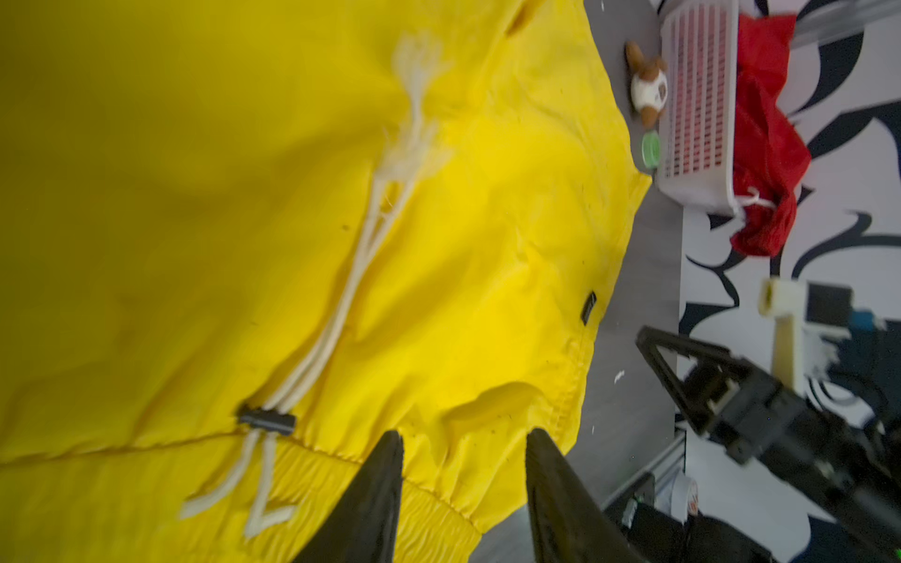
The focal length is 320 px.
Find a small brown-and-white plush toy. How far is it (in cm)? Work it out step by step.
Pixel: (649, 79)
Edge pixels: (631, 86), (666, 81)
Span in pixels = sqrt((666 - 631)**2 + (86 - 81)**2) = 35 px
Actual span ~ 4.9 cm
Depth = focal length * actual span / span in pixels = 320 * 4.9 / 35 = 44.8 cm
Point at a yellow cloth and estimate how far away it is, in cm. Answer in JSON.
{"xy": [198, 125], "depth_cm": 13.3}
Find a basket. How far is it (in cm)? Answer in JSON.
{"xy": [699, 32], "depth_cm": 47.5}
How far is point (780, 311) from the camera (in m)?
0.254
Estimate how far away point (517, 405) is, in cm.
25.6
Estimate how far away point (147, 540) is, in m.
0.124
